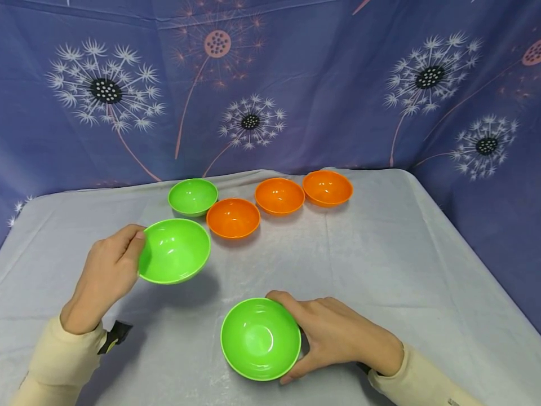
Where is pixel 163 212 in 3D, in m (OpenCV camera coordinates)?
(-0.254, 0.025, 0.595)

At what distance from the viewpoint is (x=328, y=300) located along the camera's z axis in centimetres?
40.5

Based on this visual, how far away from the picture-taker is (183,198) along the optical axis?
0.588 meters

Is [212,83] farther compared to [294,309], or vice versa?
[212,83]

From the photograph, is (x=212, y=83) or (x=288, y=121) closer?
(x=212, y=83)

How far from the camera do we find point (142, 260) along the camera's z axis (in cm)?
37.9

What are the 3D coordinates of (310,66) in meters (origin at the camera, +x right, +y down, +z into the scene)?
(0.072, -0.274, 0.485)

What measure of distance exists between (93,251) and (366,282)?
48.2cm

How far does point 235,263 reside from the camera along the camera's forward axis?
1.758 feet

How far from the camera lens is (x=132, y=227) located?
1.166ft

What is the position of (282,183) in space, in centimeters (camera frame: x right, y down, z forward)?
(2.8, -5.1, 62.8)

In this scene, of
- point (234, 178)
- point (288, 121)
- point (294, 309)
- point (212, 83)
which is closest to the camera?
point (294, 309)

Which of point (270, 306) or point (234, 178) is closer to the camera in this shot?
point (270, 306)

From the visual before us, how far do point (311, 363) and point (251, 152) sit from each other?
48.0 centimetres

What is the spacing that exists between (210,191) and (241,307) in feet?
1.049

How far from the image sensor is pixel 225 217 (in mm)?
568

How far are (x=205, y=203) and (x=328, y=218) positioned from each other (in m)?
0.292

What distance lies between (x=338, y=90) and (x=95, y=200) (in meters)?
0.624

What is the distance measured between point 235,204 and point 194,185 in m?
0.111

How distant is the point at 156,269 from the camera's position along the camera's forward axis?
0.387 m

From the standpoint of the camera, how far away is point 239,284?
1.662 ft

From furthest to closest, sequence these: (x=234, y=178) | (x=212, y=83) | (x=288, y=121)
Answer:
1. (x=234, y=178)
2. (x=288, y=121)
3. (x=212, y=83)

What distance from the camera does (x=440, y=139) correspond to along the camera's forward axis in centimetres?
72.4
